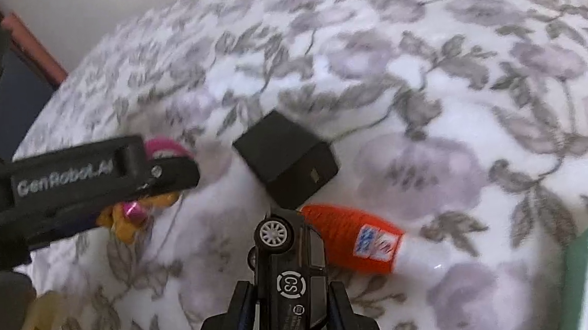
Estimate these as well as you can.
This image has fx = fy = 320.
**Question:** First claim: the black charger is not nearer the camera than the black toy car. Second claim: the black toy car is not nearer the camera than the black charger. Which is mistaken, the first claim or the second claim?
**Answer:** The second claim.

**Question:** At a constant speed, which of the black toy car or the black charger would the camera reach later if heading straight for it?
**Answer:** The black charger.

